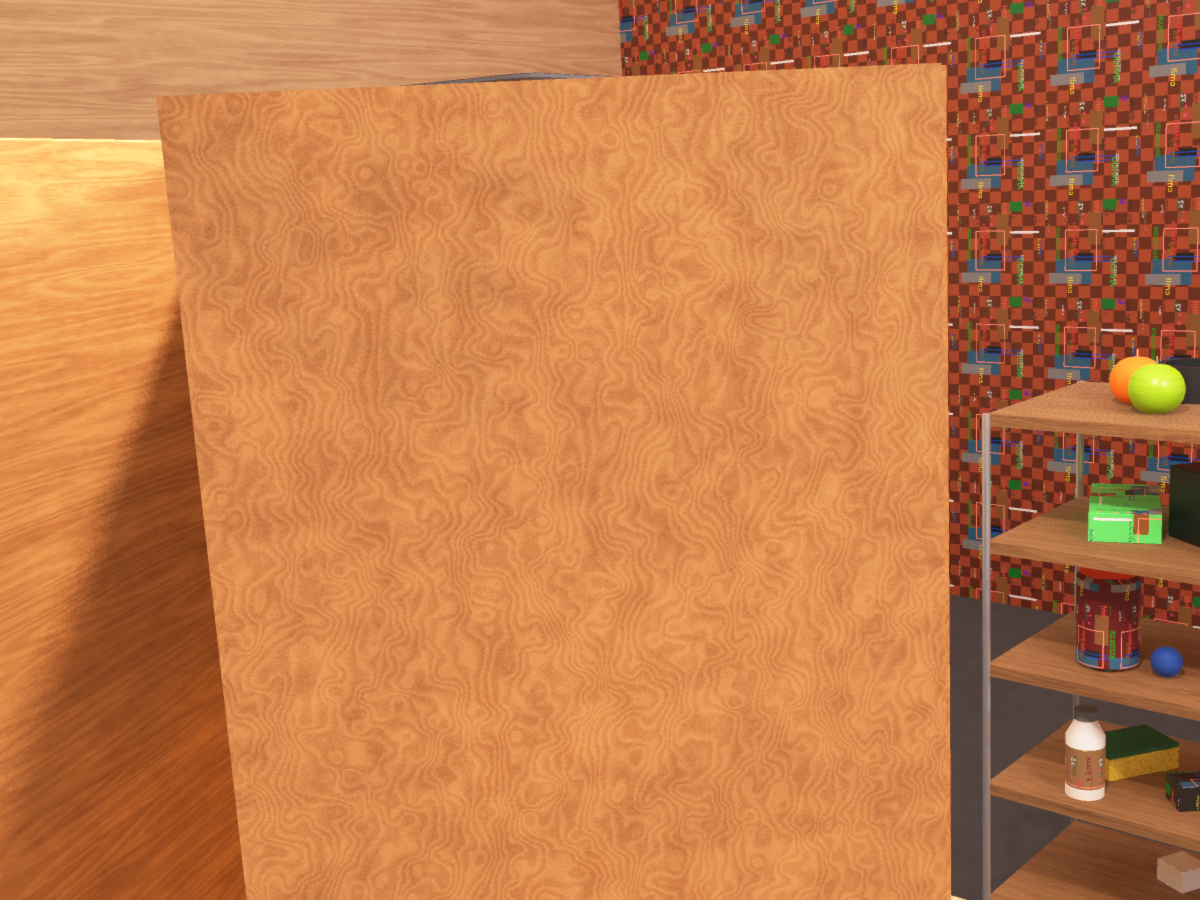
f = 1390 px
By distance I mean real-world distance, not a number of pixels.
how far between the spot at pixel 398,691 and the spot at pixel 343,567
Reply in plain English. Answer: Roughly 0.05 metres in a straight line.
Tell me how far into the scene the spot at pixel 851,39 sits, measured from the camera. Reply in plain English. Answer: It's 3.84 metres away.
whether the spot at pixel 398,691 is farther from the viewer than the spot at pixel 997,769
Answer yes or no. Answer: no
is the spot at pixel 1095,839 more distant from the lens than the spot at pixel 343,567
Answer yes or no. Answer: yes
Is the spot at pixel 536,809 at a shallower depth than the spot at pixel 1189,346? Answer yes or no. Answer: yes
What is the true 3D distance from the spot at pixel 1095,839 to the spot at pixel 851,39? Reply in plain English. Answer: They're about 2.43 metres apart.
